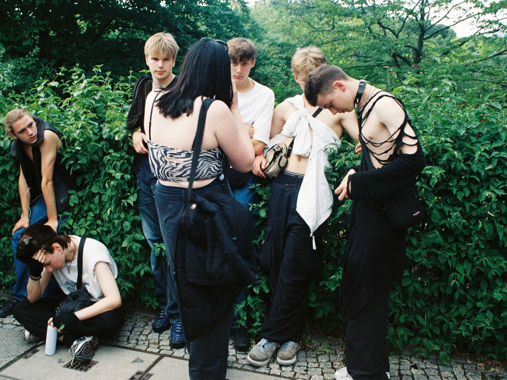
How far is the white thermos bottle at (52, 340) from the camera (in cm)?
314.6
